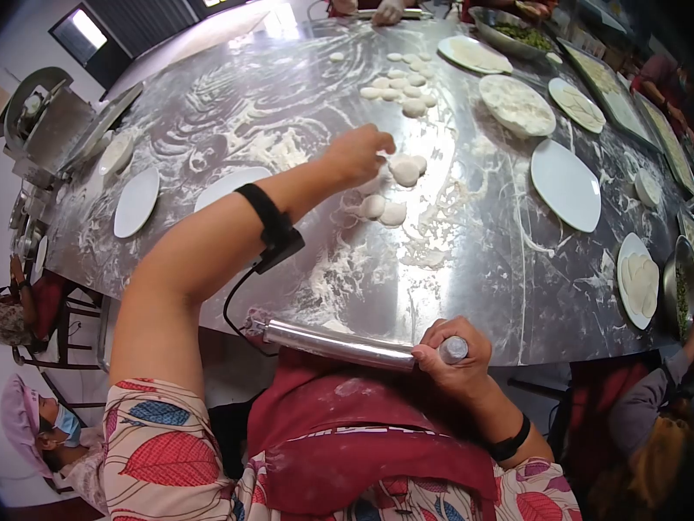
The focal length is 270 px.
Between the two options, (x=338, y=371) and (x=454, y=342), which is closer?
(x=454, y=342)

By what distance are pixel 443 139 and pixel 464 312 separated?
305mm

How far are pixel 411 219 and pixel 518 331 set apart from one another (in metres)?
0.242

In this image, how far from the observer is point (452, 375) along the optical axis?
0.241 metres

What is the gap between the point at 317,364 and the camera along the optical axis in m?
0.405

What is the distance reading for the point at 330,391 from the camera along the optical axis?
14.39 inches

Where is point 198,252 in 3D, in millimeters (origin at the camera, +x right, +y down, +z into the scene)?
(-115, -7, 184)

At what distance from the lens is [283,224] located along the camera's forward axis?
264 mm

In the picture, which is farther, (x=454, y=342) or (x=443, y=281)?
(x=443, y=281)

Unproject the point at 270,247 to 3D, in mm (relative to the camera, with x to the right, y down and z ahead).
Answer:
(-79, -13, 267)

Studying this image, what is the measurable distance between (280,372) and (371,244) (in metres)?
0.279

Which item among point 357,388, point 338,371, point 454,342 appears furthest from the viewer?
point 338,371

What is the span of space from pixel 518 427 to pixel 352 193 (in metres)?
0.429

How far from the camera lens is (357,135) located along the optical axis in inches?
12.46

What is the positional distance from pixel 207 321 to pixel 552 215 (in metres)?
0.639

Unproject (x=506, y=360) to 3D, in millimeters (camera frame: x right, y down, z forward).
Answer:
(238, 144, 322)

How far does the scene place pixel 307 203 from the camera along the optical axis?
10.77 inches

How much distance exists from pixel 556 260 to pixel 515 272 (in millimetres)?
98

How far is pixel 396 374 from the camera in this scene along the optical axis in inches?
15.79

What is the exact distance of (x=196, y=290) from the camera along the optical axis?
19.1 cm

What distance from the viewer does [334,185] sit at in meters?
0.289

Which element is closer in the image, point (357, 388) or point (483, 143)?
point (357, 388)

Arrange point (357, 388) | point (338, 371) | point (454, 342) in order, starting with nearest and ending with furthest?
point (454, 342)
point (357, 388)
point (338, 371)
